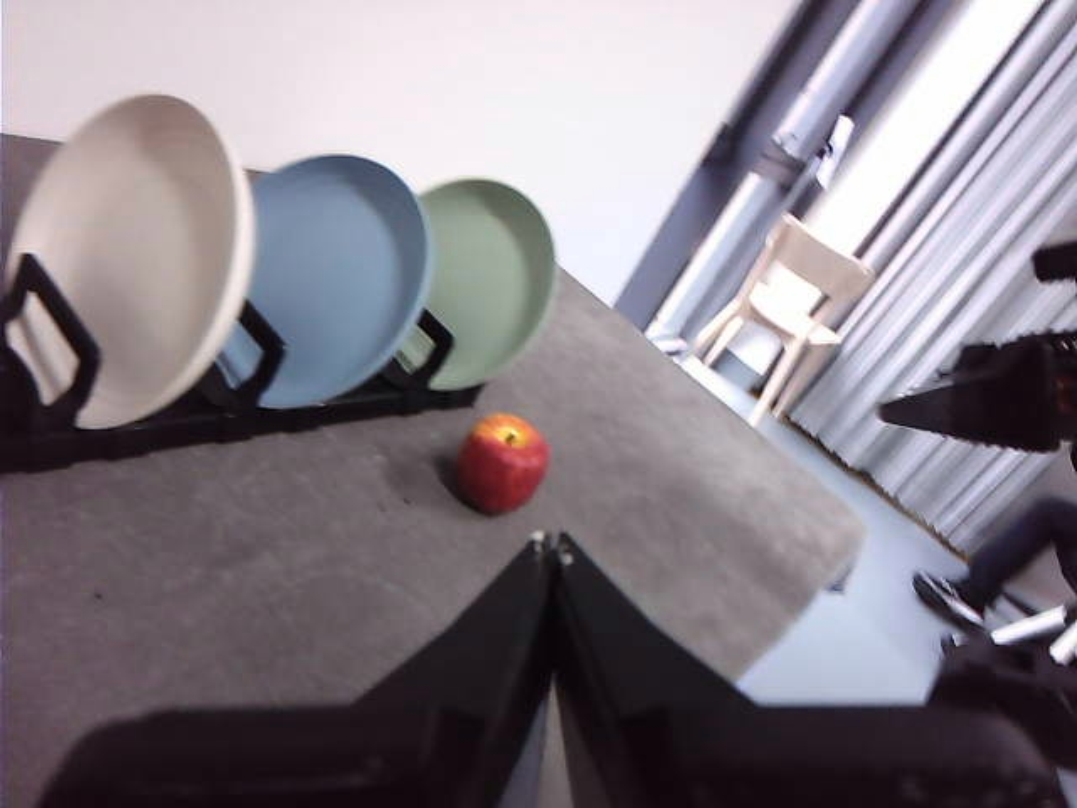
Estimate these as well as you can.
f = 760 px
Q: Measure the width of the dark red apple seen at (502, 462) from the image. [mm] Answer in JSON.
A: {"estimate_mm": 66}
Q: If you measured straight from the dark red apple seen at (502, 462) to the black plate rack seen at (42, 438) with a ruler, what would you get in mm? Answer in JSON.
A: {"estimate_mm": 286}
Q: Find the depth of the dark red apple seen at (502, 462). [mm] Answer in JSON.
A: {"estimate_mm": 570}
